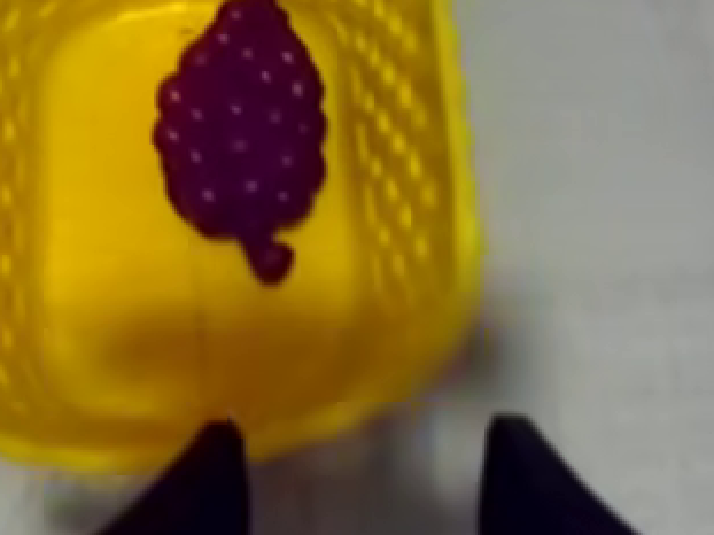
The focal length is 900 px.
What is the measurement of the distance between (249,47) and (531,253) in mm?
142

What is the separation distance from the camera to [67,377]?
13.00 inches

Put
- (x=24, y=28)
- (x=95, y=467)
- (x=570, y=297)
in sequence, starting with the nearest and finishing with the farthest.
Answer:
(x=95, y=467) < (x=24, y=28) < (x=570, y=297)

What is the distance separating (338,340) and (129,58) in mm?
150

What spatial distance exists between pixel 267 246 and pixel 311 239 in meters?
0.02

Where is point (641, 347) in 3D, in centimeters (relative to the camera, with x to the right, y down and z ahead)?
(11.7, 3.4, 35.6)

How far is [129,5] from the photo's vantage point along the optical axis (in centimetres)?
36.7

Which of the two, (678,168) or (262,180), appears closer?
(262,180)

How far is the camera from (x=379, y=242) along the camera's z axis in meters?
0.34

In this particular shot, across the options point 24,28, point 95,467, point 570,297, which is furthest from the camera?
point 570,297

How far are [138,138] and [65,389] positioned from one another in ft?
0.35

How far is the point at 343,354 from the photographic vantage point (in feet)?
1.10

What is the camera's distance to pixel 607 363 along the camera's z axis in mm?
353

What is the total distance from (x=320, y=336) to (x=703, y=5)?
252 mm

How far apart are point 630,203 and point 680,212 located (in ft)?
0.08

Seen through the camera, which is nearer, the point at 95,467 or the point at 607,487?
the point at 95,467

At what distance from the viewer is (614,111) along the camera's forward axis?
1.267 ft

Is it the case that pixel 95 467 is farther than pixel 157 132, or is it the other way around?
pixel 157 132

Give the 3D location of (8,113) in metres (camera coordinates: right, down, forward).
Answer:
(-0.137, -0.060, 0.328)

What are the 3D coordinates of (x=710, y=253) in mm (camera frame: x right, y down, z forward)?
(155, -6, 370)

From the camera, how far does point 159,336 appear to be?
0.34 metres

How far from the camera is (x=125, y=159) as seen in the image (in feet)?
1.17

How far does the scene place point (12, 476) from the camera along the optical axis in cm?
31.9
